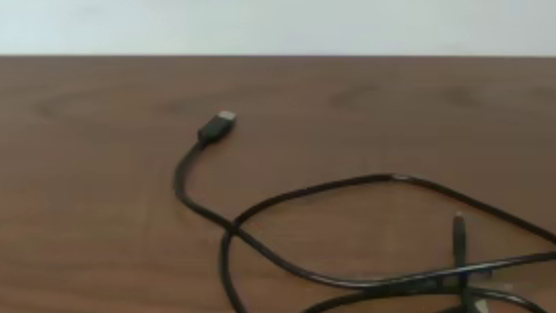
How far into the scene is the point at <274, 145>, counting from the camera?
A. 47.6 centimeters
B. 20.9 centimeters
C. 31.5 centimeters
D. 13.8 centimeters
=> A
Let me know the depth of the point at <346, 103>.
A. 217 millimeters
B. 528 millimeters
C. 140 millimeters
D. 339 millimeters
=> B
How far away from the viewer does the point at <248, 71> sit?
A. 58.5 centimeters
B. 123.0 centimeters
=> A
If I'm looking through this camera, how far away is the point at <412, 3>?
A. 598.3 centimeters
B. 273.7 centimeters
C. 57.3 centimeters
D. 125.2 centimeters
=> C
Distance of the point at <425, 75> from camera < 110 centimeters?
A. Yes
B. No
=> A
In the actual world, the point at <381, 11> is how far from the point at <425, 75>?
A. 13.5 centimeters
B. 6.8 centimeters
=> B
